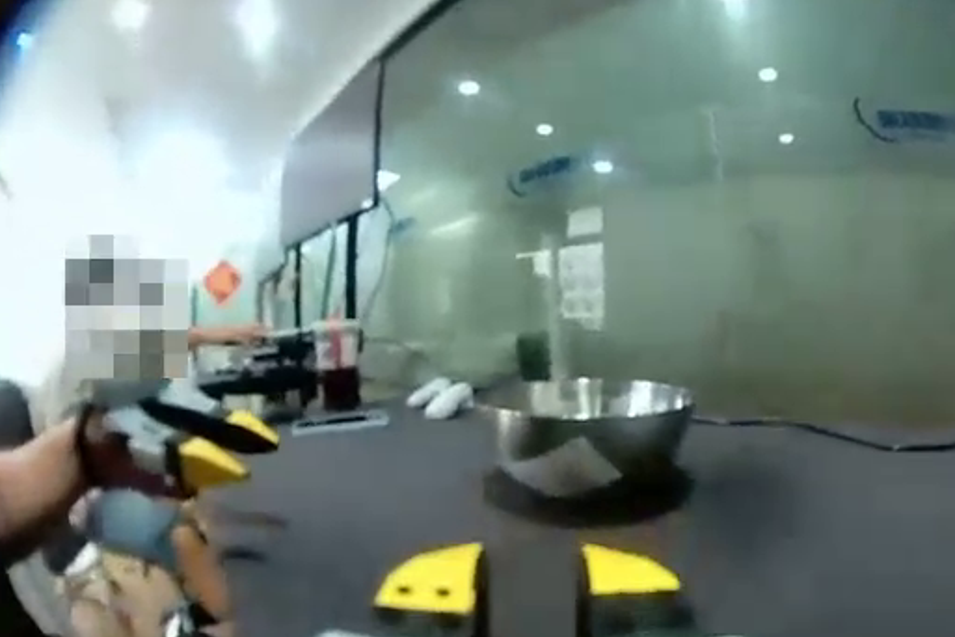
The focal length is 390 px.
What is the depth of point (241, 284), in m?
3.092
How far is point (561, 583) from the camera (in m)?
0.209
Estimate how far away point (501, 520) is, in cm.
29.5
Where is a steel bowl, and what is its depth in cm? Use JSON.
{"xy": [579, 434], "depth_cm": 25.9}
